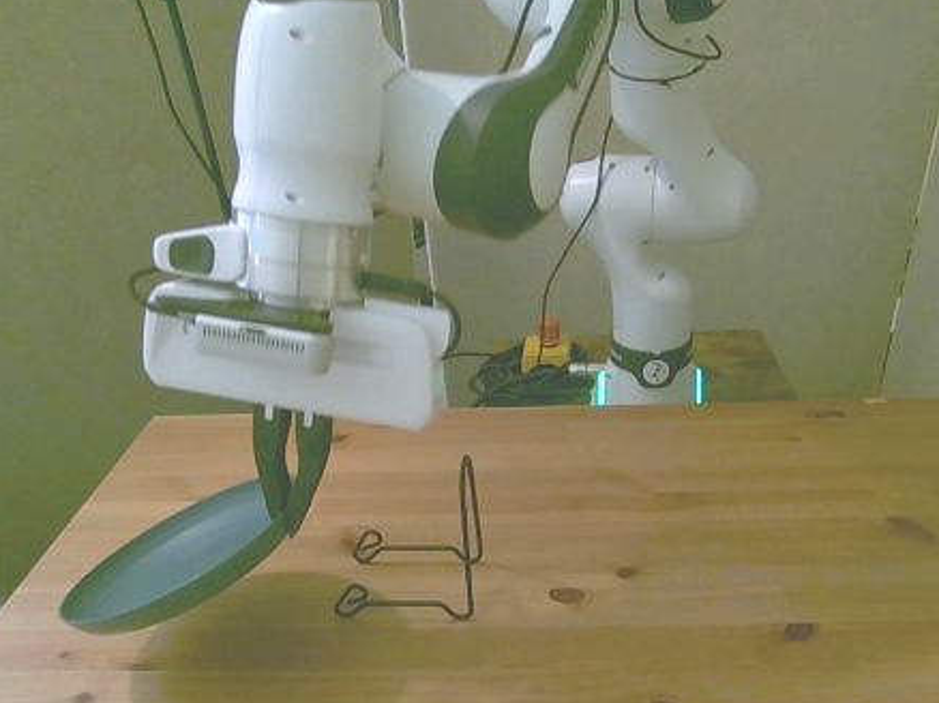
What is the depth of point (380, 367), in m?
0.541
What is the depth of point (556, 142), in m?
0.529
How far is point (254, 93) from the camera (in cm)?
47.0
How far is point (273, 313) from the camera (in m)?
0.522
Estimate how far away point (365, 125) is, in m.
0.490
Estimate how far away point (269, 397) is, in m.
0.556
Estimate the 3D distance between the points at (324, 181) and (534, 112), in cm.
13.6
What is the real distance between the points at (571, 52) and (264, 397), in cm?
30.7
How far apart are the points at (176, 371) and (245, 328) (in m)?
0.059
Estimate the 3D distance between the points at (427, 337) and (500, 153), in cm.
12.0
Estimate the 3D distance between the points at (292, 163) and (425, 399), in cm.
16.0
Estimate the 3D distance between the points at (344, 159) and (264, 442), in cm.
19.9
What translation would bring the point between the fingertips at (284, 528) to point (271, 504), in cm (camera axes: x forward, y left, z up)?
-1.8, 0.4, 1.8
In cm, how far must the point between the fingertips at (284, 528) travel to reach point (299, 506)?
3.0
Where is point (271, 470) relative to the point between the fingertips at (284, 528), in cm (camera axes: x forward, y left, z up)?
-2.7, 0.1, 4.2
